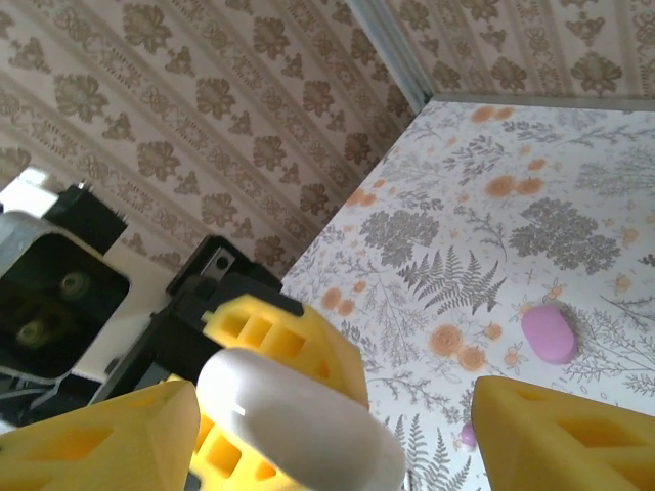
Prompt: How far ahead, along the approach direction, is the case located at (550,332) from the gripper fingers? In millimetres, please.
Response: about 247 mm

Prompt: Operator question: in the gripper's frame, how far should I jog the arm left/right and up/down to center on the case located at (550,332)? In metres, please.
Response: right 0.22 m and down 0.17 m

